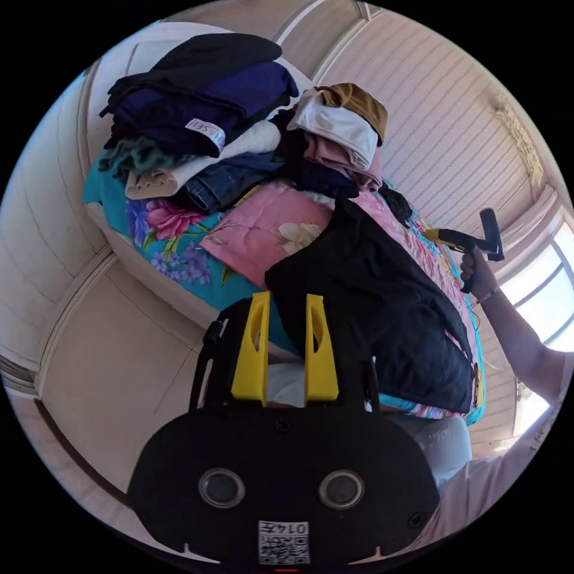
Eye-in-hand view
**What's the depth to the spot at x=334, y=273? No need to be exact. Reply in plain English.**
The depth is 28 cm.

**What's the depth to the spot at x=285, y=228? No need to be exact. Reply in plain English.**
The depth is 30 cm.

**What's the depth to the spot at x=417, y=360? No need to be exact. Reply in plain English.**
The depth is 32 cm.

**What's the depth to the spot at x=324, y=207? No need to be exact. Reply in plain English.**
The depth is 39 cm.

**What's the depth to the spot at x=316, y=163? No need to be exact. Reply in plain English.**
The depth is 33 cm.

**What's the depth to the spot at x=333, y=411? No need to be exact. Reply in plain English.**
The depth is 5 cm.

